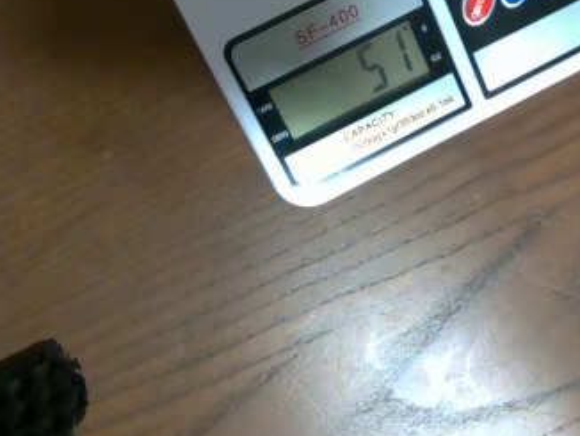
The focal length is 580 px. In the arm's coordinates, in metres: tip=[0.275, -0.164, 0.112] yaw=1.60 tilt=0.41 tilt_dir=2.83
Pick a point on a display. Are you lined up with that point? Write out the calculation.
Display: at (353, 79)
Going straight down, the gripper lands at: (310, 248)
Offset right in the picture ≈ 0.012 m
Offset up in the picture ≈ 0.060 m
Picture right, in the arm's axes = (cos(yaw), sin(yaw)) = (cos(1.60), sin(1.60)) = (-0.029, 1.000)
Picture up, in the arm's axes = (-sin(yaw), cos(yaw)) = (-1.000, -0.029)
Move = offset right × picture right + offset up × picture up = 0.012 × (-0.029, 1.000) + 0.060 × (-1.000, -0.029) = (-0.060, 0.010) m
New position = tip + move = (0.275, -0.164) + (-0.060, 0.010) = (0.215, -0.154) m
Distance to move = √((-0.060)² + 0.010²) = 0.061 m
Lined up (within 0.02 m)? 0.061 ≥ 0.02, so no
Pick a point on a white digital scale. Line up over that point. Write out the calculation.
White digital scale: at (394, 2)
Going straight down, the gripper lands at: (310, 248)
Offset right in the picture ≈ 0.024 m
Offset up in the picture ≈ 0.084 m
Picture right, in the arm's axes = (cos(yaw), sin(yaw)) = (cos(1.60), sin(1.60)) = (-0.029, 1.000)
Picture up, in the arm's axes = (-sin(yaw), cos(yaw)) = (-1.000, -0.029)
Move = offset right × picture right + offset up × picture up = 0.024 × (-0.029, 1.000) + 0.084 × (-1.000, -0.029) = (-0.085, 0.022) m
New position = tip + move = (0.275, -0.164) + (-0.085, 0.022) = (0.190, -0.142) m
Distance to move = √((-0.085)² + 0.022²) = 0.088 m
Lined up to begin with (within 0.02 m)? 0.088 ≥ 0.02, so no
